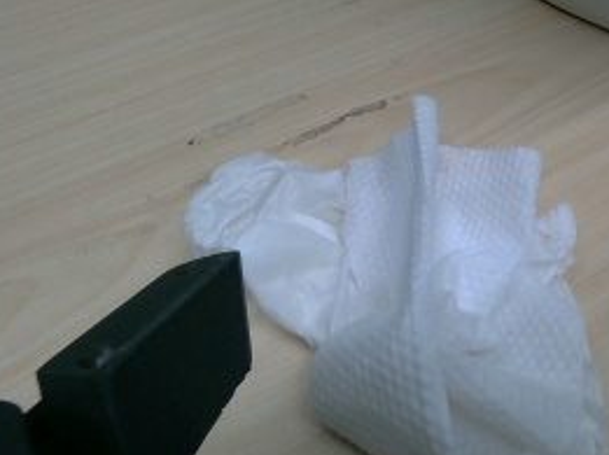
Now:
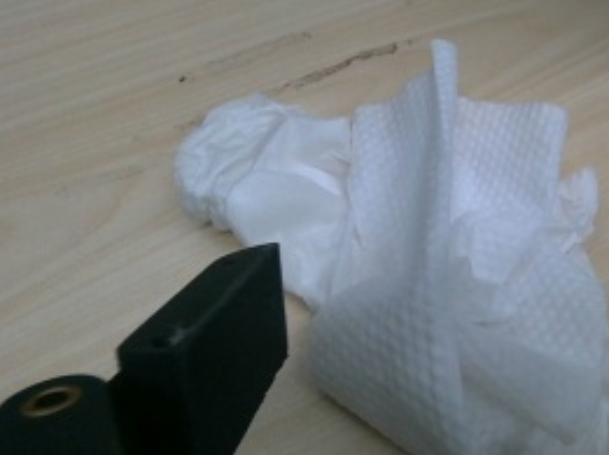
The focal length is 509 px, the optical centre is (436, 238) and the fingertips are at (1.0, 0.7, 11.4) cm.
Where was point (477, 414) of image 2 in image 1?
[468, 438]
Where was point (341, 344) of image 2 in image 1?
[339, 377]
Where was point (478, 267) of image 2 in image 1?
[463, 300]
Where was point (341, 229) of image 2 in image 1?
[338, 272]
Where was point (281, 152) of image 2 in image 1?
[281, 204]
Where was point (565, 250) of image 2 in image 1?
[547, 281]
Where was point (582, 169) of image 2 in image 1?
[558, 205]
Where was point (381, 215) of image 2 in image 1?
[374, 258]
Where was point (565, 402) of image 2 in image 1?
[550, 422]
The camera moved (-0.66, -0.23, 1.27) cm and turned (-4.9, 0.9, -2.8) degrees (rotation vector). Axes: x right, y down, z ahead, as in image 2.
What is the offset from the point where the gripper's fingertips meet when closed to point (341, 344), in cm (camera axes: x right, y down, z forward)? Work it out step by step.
Same point in image 1: (339, 377)
Lens distortion: small
Corrected for the turn = (339, 377) rotated by (4.9, -0.9, 2.8) degrees = (327, 327)
Shift in y = 327 − 344 = -17 px
Pixels from centre = 327 − 238 = 89 px
Depth = (focal length × move down − pixels from centre × move ahead) / shift = (509 × (-0.23) − 89 × 1.27) / (-17) = (-117.07 − 113.03) / (-17) = -230.1 / (-17) = 13.5 cm
Right of the camera = (x − centre x) × depth / focal length = (341 − 436) × 13.5 / 509 = -2.5 cm
Down from the camera = (y − centre y) × depth / focal length = (344 − 238) × 13.5 / 509 = 2.8 cm
From the fingertips = (right, down, depth) − fingertips = (-2.5, 2.8, 13.5) − (1.0, 0.7, 11.4) = (-3.5, 2.1, 2.1) cm
Between the fingers? no
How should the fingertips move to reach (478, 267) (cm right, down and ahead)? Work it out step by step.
Same point in image 1: (463, 300)
Lens distortion: small
Corrected for the turn = (463, 300) rotated by (4.9, -0.9, 2.8) degrees = (453, 257)
Shift in x = 453 − 478 = -25 px
Pixels from centre = 453 − 436 = 17 px
Depth = (focal length × move right − pixels from centre × move ahead) / shift = (509 × (-0.66) − 17 × 1.27) / (-25) = (-335.94 − 21.59) / (-25) = -357.53 / (-25) = 14.3 cm
Right of the camera = (x − centre x) × depth / focal length = (478 − 436) × 14.3 / 509 = 1.2 cm
Down from the camera = (y − centre y) × depth / focal length = (267 − 238) × 14.3 / 509 = 0.8 cm
From the fingertips = (right, down, depth) − fingertips = (1.2, 0.8, 14.3) − (1.0, 0.7, 11.4) = (0.2, 0.1, 2.9) cm
Between the fingers? no
